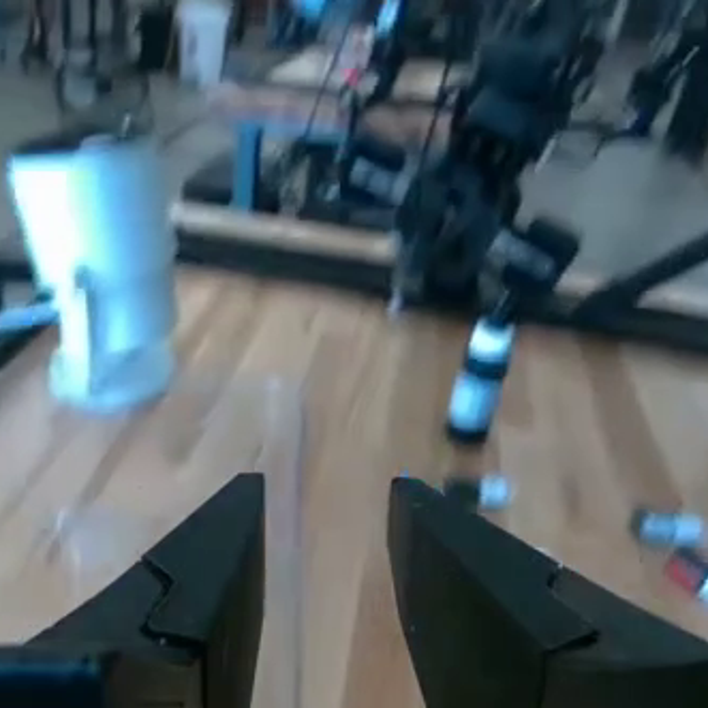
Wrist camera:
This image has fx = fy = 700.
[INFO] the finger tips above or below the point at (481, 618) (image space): above
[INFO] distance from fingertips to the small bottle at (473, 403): 43.2 centimetres
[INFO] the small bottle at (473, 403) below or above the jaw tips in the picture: above
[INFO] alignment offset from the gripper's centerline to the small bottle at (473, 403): right by 13.6 centimetres / down by 13.0 centimetres
